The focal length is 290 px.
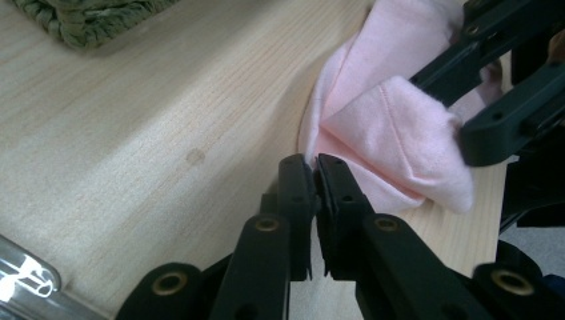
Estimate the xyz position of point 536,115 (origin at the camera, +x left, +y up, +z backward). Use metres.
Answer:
(-0.084, 0.014, -0.094)

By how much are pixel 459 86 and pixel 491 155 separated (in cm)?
4.8

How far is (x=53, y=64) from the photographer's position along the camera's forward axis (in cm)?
8.8

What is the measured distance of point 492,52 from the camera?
0.443ft

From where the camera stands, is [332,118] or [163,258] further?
[332,118]

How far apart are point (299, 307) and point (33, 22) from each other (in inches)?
4.92

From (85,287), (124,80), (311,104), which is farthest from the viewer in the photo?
(311,104)

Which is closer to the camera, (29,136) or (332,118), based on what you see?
(29,136)

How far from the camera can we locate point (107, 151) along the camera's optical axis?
0.087 metres

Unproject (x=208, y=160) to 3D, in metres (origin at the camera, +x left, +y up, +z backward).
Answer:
(0.025, 0.000, -0.100)

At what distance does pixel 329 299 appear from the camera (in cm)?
10.3

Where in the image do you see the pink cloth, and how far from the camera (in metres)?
(400, 134), 0.097 metres

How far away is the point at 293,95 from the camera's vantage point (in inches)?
4.98

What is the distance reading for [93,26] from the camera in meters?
0.086

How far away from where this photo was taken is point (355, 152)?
0.352 ft

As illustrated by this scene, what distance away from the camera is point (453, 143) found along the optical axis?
0.318ft

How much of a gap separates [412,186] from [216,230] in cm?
6.8

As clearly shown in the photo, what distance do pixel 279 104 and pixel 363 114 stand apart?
0.120 ft
